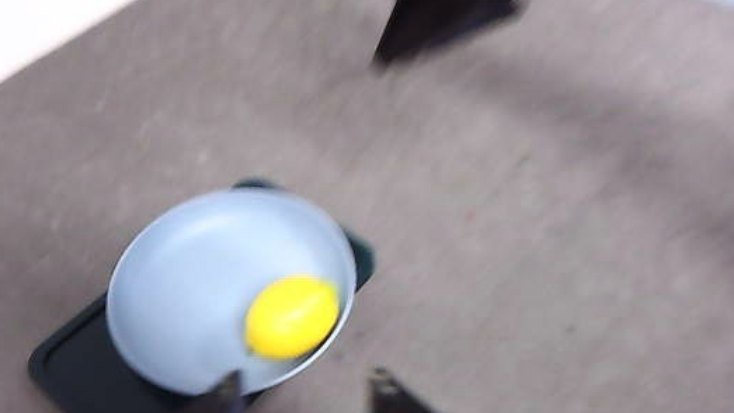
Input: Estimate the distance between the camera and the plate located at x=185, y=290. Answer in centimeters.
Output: 55.8 centimetres
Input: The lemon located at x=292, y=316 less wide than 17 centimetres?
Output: Yep
